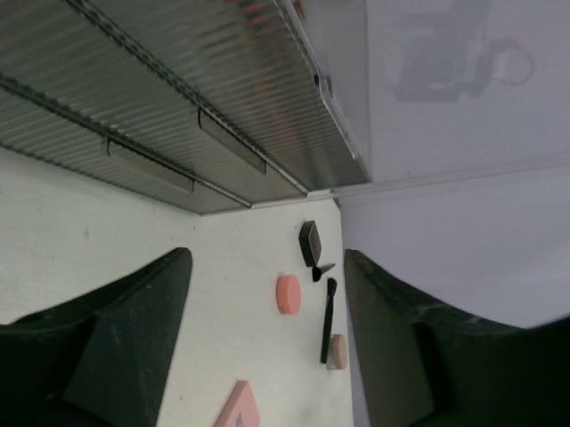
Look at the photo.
> From the tips of the fingers, how far is it to the pink disc?
~33.4 cm
